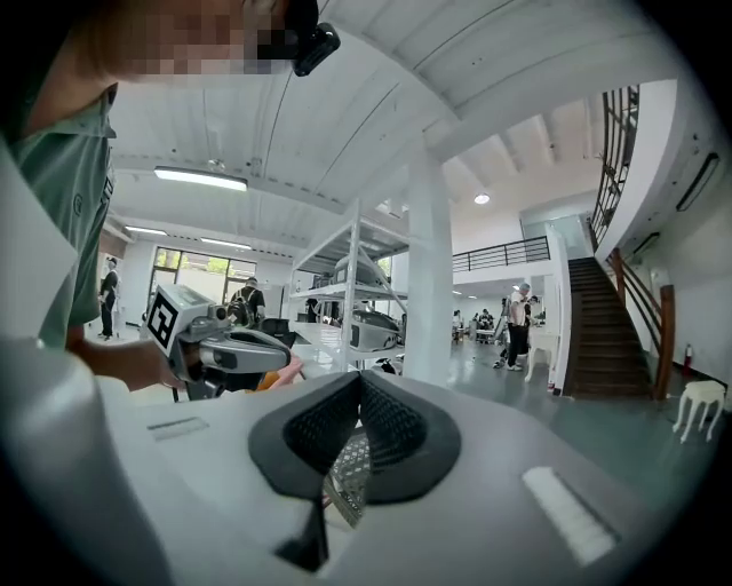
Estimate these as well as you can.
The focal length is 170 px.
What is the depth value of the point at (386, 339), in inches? 47.6 inches
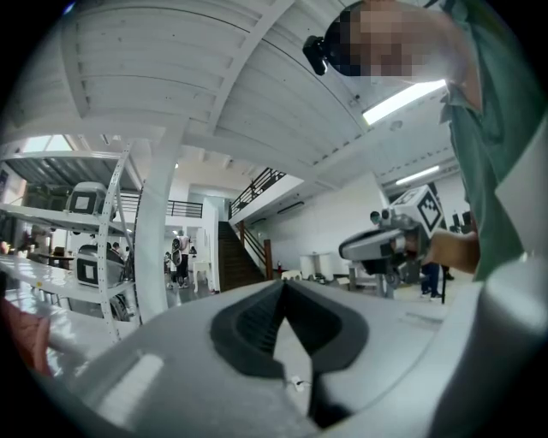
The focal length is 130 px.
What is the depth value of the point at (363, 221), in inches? 115.9 inches
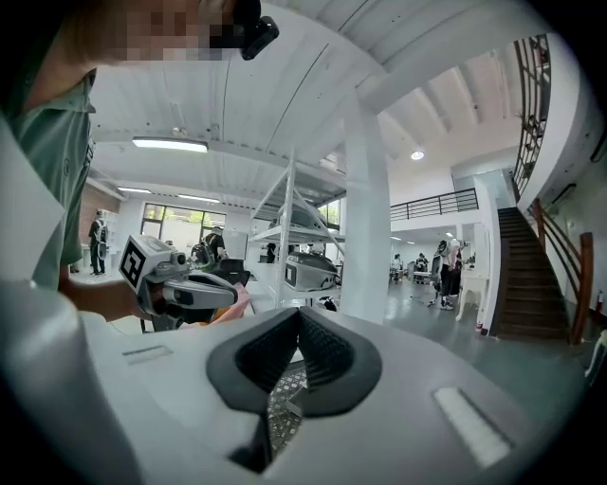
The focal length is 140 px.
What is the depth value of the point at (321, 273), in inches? 40.9 inches
